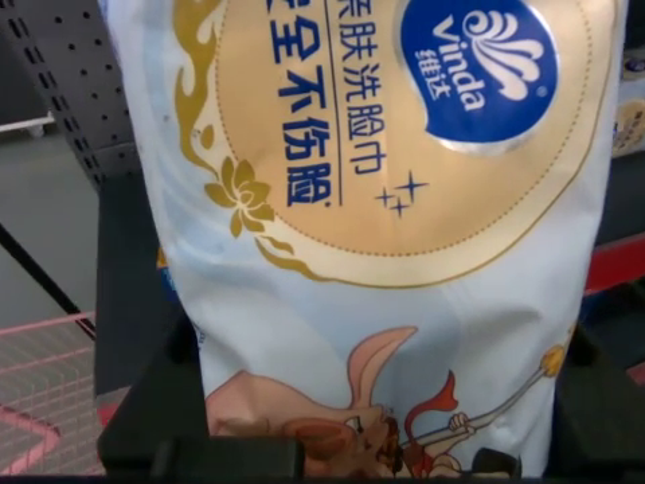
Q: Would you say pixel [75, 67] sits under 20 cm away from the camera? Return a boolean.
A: false
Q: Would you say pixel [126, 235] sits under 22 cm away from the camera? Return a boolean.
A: false
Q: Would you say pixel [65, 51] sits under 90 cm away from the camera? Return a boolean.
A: true
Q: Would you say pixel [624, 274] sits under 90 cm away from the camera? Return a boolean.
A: true
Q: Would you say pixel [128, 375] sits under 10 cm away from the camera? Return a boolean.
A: false
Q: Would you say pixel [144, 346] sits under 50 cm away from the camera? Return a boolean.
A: true
